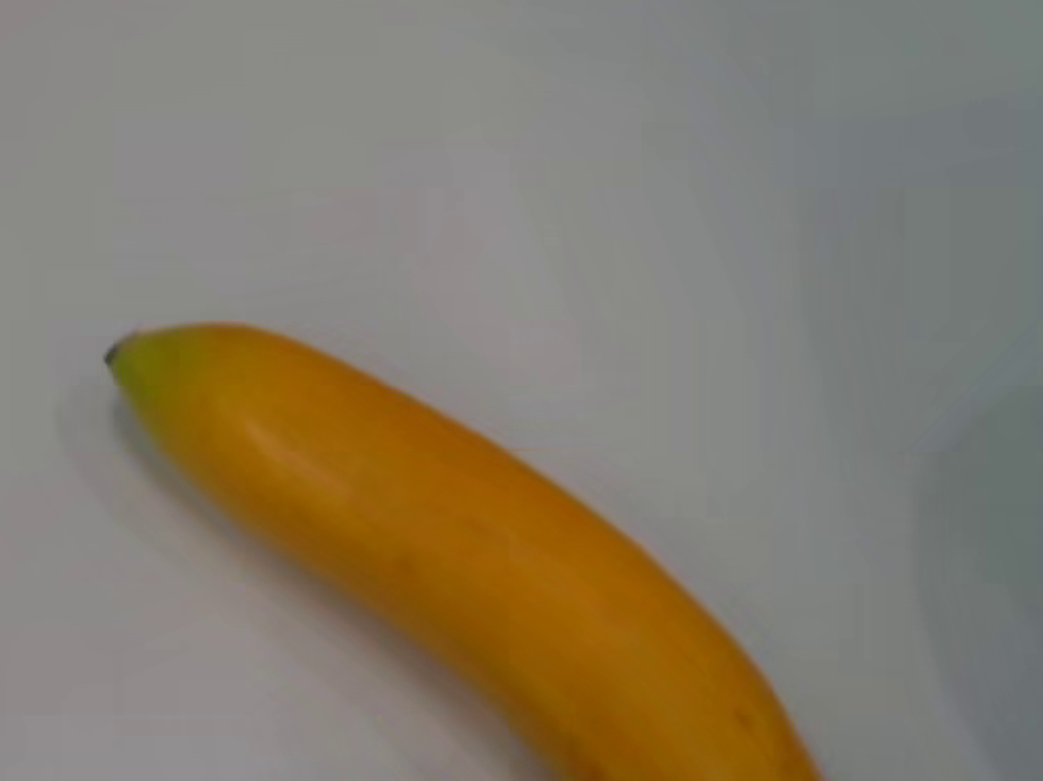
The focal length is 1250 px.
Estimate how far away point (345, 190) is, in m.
0.317
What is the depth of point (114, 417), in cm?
26.7
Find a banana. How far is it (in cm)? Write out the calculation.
Position in the image: (617, 676)
Opposite edges: (409, 632), (536, 473)
Size in the image = √((536 − 409)² + (632 − 473)²) = 203 px
Physical size ≈ 3.7 cm
Distance from the camera = focal length × physical size / size in the image = 1250 × 3.7 / 203 = 22.8 cm
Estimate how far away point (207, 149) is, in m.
0.319
